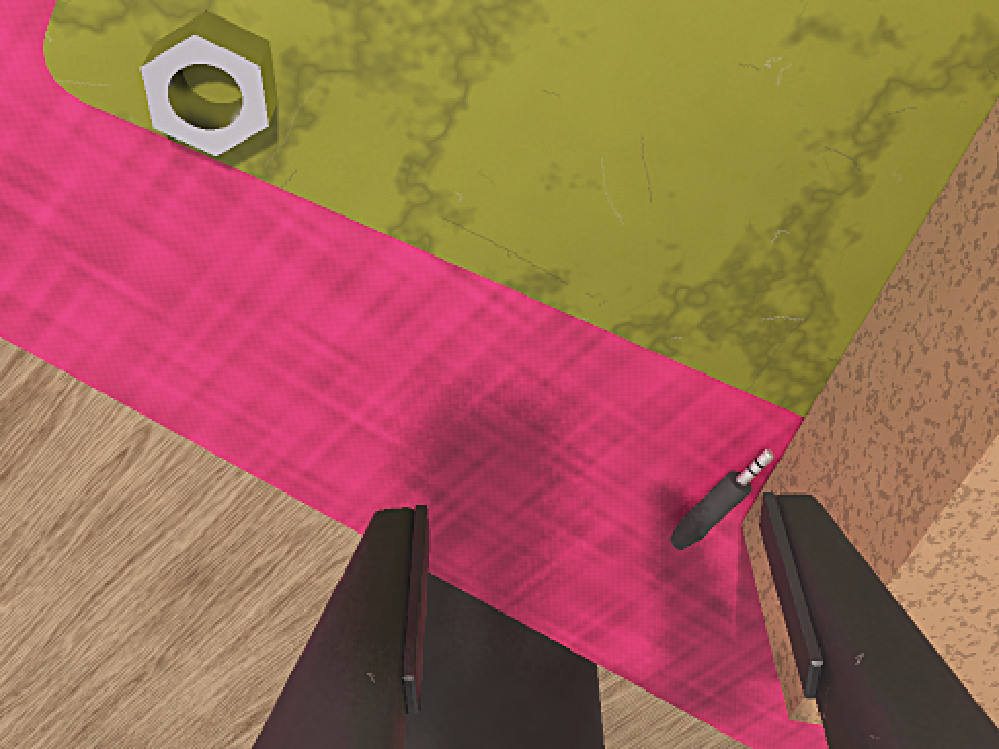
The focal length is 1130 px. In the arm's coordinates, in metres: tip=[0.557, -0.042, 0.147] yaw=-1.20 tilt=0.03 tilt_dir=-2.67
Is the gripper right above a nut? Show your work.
Nut: pixel (195, 109)
Going straight down, the gripper lands at: (554, 126)
Offset right in the picture ≈ -0.081 m
Offset up in the picture ≈ 0.011 m
Picture right, in the arm's axes = (cos(yaw), sin(yaw)) = (cos(-1.20), sin(-1.20)) = (0.362, -0.932)
Picture up, in the arm's axes = (-sin(yaw), cos(yaw)) = (0.932, 0.362)
Move = offset right × picture right + offset up × picture up = -0.081 × (0.362, -0.932) + 0.011 × (0.932, 0.362) = (-0.019, 0.079) m
Goal = tip + move = (0.557, -0.042) + (-0.019, 0.079) = (0.538, 0.037) m
Distance to move = √((-0.019)² + 0.079²) = 0.081 m
Lined up (within 0.02 m)? 0.081 ≥ 0.02, so no
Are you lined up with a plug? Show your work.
Plug: pixel (718, 503)
Going straight down, the gripper lands at: (554, 126)
Offset right in the picture ≈ 0.048 m
Offset up in the picture ≈ -0.125 m
Picture right, in the arm's axes = (cos(yaw), sin(yaw)) = (cos(-1.20), sin(-1.20)) = (0.362, -0.932)
Picture up, in the arm's axes = (-sin(yaw), cos(yaw)) = (0.932, 0.362)
Move = offset right × picture right + offset up × picture up = 0.048 × (0.362, -0.932) + (-0.125) × (0.932, 0.362) = (-0.099, -0.090) m
Goal = tip + move = (0.557, -0.042) + (-0.099, -0.090) = (0.458, -0.132) m
Distance to move = √((-0.099)² + (-0.090)²) = 0.134 m
Lined up (within 0.02 m)? 0.134 ≥ 0.02, so no
